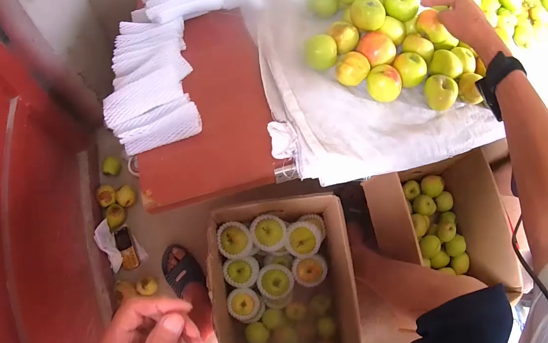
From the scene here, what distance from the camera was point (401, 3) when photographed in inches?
17.64

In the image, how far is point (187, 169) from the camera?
433 millimetres

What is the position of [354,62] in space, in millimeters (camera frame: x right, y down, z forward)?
(125, -174, 442)

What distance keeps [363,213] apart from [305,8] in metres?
0.528

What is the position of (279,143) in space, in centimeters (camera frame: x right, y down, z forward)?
(0.7, -3.9, 42.3)

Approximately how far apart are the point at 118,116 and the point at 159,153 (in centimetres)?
8.8

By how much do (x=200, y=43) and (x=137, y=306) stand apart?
0.480 m

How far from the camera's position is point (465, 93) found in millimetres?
461

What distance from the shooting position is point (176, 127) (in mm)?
430

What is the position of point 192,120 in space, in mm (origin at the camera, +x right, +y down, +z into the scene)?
(-122, -76, 433)

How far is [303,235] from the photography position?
2.139ft

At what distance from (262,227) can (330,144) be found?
301 mm

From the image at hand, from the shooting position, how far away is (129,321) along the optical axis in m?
0.200

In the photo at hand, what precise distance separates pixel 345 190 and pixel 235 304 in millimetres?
419

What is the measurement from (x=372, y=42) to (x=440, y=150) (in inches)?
8.41

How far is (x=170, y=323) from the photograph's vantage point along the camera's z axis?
207 millimetres

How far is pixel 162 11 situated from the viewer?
0.447 metres

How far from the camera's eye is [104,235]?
0.726 meters
